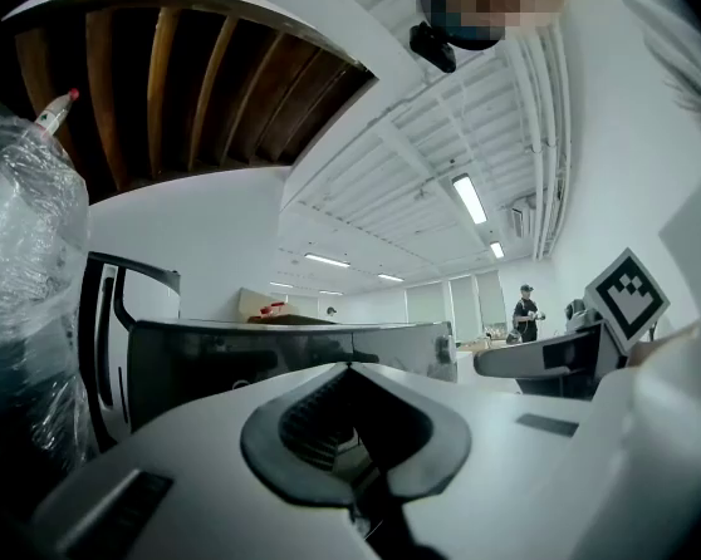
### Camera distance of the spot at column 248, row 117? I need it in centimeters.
99.6 centimeters

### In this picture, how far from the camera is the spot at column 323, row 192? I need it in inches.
96.5 inches

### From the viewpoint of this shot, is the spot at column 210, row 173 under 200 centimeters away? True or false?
true

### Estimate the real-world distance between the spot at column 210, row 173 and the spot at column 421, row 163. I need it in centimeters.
200.5 centimeters

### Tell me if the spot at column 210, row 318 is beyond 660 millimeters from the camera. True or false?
true

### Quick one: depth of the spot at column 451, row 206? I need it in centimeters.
235.9 centimeters

